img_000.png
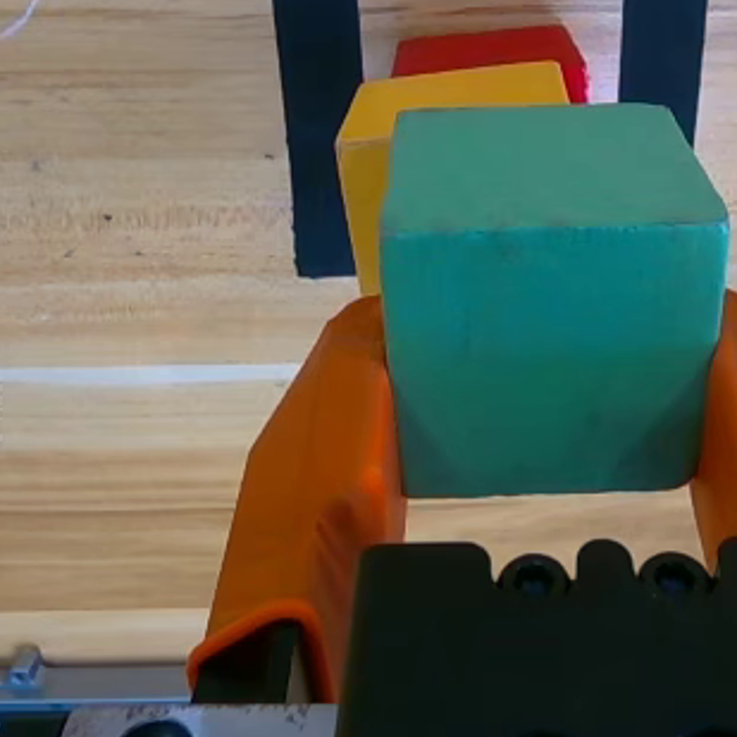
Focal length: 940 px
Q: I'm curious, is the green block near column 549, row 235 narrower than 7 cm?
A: Yes
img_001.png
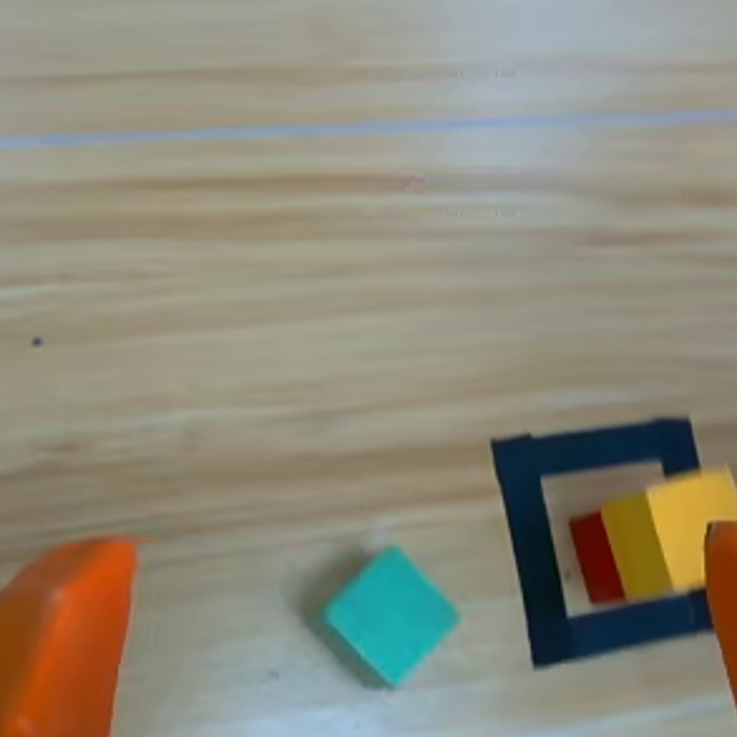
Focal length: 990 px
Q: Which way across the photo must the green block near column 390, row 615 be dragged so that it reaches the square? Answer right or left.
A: Right
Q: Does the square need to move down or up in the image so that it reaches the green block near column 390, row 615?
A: Down
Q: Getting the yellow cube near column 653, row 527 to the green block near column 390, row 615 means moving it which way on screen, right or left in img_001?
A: Left
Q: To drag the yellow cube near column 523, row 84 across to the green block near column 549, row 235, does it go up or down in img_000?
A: Down
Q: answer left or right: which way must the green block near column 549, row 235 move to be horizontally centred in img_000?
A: Left
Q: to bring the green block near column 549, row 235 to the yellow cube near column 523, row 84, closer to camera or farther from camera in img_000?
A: Farther
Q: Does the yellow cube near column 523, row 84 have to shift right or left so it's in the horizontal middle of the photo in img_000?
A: Left
